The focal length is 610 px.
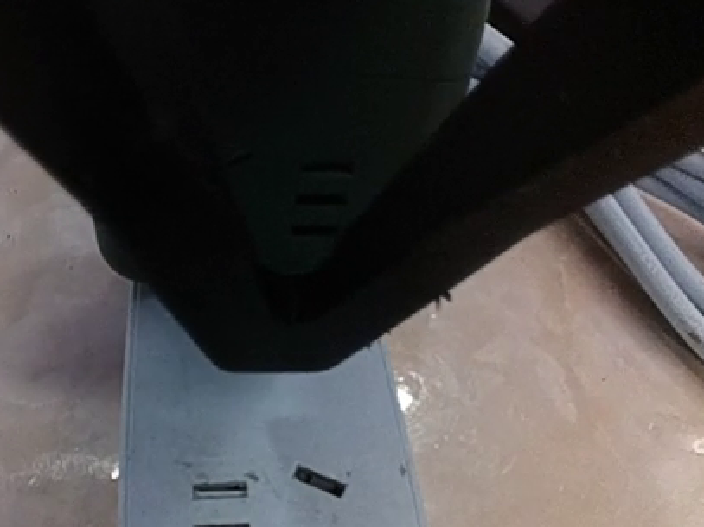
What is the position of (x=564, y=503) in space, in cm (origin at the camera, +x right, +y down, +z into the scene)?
(4.4, 4.7, 11.1)

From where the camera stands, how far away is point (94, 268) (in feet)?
0.477

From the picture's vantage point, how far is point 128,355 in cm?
9.4

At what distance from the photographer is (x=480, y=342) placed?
0.137 metres

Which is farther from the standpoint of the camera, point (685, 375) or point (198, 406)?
point (685, 375)

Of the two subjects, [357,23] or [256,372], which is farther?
[256,372]

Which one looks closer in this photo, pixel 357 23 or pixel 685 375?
pixel 357 23

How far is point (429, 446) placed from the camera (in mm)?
119

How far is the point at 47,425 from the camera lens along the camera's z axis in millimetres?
114

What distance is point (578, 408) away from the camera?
0.126m

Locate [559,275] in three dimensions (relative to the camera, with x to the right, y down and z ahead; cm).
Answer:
(5.4, 0.3, 15.3)

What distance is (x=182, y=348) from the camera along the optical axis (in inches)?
3.79

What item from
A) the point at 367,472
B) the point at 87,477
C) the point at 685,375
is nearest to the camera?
the point at 367,472

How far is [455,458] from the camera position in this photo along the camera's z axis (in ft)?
0.384

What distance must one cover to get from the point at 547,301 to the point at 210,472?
0.096 m

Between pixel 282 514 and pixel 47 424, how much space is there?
0.065m

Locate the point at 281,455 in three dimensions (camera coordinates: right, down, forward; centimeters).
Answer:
(-1.0, 2.8, 8.6)

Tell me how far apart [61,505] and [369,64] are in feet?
0.321

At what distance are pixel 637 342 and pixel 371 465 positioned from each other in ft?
0.283

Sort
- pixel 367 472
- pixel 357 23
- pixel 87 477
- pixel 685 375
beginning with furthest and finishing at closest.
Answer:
pixel 685 375 → pixel 87 477 → pixel 367 472 → pixel 357 23

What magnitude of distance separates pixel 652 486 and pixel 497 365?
0.146 feet

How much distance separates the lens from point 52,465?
10.9cm

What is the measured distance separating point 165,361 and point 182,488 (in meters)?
0.022
